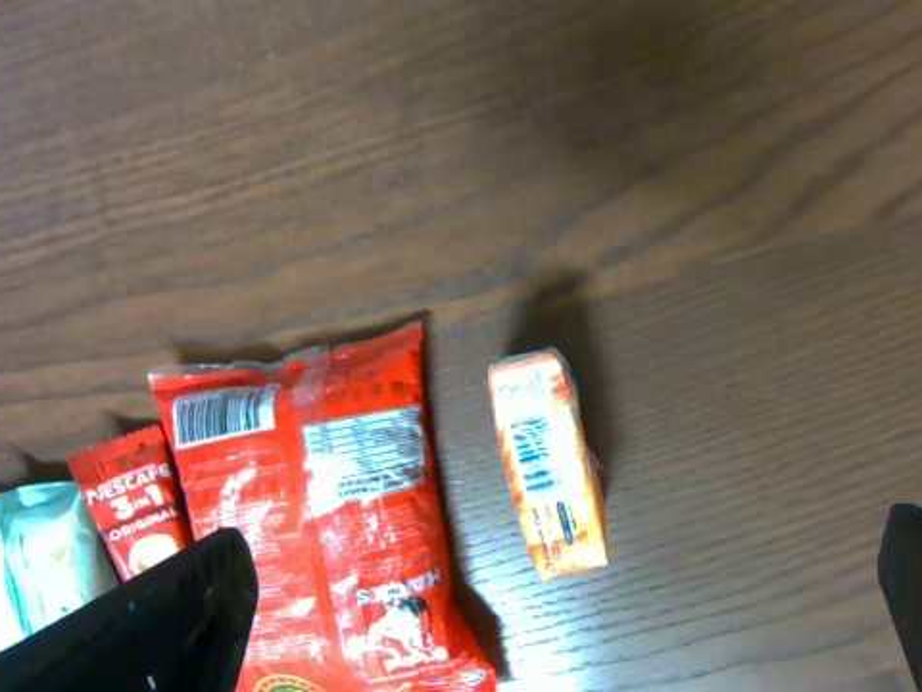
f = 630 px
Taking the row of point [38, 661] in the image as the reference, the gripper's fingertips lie above it.
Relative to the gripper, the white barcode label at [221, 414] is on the left.
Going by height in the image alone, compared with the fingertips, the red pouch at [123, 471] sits higher.
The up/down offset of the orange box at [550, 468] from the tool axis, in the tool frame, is 5 cm down.
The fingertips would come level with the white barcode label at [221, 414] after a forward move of 13 cm.
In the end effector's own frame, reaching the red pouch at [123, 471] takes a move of 17 cm left, 7 cm down and 13 cm forward.
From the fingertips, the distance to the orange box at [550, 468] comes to 11 cm.
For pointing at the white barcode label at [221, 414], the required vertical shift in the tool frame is down.
